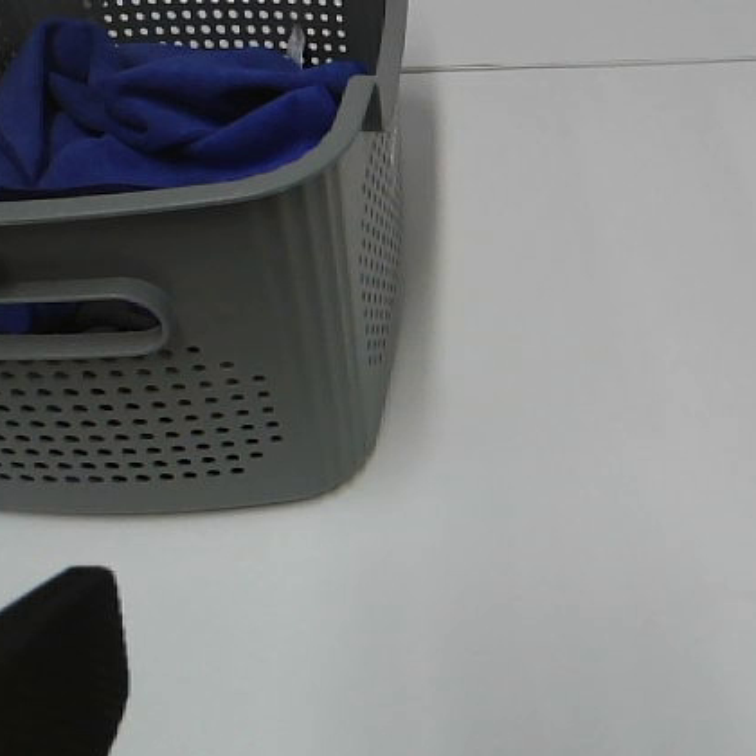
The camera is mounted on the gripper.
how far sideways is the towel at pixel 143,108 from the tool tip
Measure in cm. Looks like 16.8 cm left.
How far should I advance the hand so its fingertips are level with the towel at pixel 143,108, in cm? Close to 41.3 cm.
